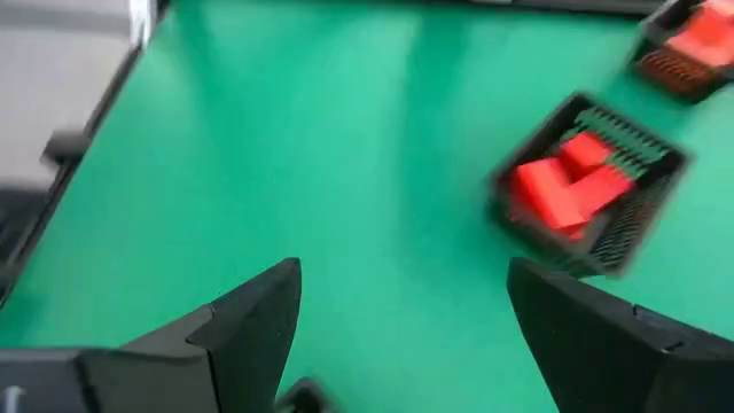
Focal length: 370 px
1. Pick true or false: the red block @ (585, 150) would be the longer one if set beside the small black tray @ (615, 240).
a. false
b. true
a
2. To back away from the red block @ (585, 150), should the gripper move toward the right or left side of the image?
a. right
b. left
b
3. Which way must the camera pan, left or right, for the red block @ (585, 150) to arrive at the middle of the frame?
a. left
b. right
b
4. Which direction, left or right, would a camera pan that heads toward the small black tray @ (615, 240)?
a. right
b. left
a
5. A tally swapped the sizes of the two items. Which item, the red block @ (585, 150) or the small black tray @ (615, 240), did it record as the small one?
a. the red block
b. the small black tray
b
